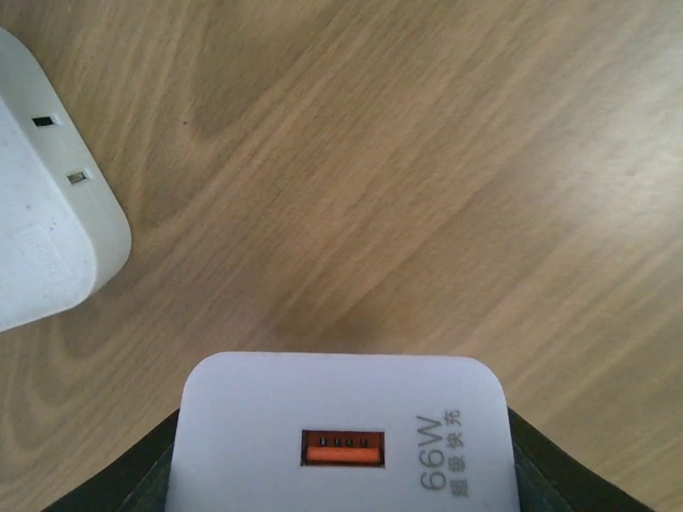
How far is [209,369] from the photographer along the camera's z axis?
7.1 centimetres

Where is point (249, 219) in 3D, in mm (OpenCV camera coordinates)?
(-23, -10, 105)

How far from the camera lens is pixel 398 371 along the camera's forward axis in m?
0.070

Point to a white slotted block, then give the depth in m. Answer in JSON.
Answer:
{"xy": [48, 203], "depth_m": 0.086}

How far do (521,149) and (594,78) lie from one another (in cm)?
2.0

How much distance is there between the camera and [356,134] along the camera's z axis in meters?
0.096

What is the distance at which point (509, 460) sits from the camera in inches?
2.61

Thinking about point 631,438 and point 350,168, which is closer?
point 350,168

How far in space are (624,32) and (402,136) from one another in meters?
0.050

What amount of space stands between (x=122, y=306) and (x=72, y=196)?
0.039m

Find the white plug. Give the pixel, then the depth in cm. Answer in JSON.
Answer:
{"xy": [339, 432], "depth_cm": 6.6}

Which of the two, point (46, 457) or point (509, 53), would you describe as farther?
point (46, 457)

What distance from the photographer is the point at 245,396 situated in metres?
0.069

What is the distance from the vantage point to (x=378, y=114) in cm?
9.4

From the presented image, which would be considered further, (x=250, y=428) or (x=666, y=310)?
(x=666, y=310)

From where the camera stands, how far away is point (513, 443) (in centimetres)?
6.7

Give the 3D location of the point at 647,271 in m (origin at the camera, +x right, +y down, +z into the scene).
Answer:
(0.081, 0.003, 0.109)

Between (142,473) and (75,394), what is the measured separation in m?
0.089

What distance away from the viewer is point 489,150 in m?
0.097
